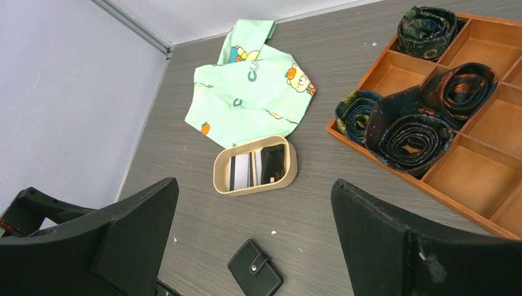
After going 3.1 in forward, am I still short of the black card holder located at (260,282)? Nope
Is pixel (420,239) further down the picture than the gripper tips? Yep
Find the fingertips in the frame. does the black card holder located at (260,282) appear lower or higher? Lower
